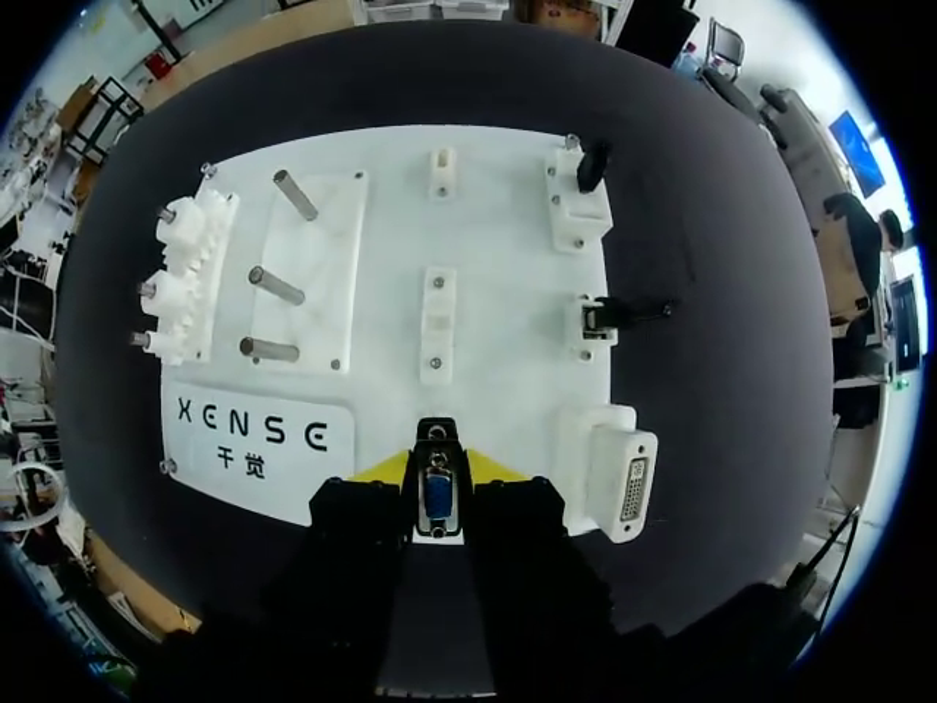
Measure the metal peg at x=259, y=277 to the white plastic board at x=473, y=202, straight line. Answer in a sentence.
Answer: The straight-line distance between the metal peg at x=259, y=277 and the white plastic board at x=473, y=202 is 11.9 centimeters.
